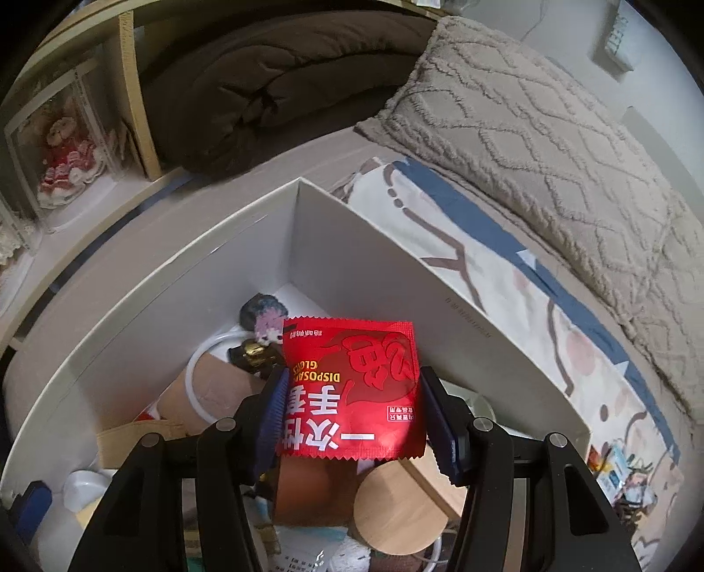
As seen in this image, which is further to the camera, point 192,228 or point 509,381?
point 192,228

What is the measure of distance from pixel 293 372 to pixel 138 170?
38.8 cm

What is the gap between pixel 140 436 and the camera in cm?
9.6

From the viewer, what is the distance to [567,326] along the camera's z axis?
0.900 feet

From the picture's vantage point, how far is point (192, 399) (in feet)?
0.482

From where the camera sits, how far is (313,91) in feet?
0.898

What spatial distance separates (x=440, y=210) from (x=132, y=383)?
1.157 feet

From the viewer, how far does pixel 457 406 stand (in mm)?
84

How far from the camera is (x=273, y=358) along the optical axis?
0.179m

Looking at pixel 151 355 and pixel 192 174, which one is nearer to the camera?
pixel 151 355

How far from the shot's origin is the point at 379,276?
16.2 centimetres

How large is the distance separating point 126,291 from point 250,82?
26.1 centimetres

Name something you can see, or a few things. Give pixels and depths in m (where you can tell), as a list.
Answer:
- folded brown blanket (273, 83): 0.226 m
- patterned sheet (506, 281): 0.289 m
- round wooden lid (396, 511): 0.127 m
- white ring-shaped cable (198, 378)
- white box (220, 281): 0.151 m
- small dark plush charm (264, 314): 0.178 m

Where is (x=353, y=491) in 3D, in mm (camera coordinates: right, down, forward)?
(-1, 107, 128)

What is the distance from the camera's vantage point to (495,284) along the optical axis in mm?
287

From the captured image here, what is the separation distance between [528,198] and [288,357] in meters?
0.454

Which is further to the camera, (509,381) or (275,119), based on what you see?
(275,119)

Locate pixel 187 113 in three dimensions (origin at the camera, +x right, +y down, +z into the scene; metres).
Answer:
(-0.184, -0.208, 0.201)
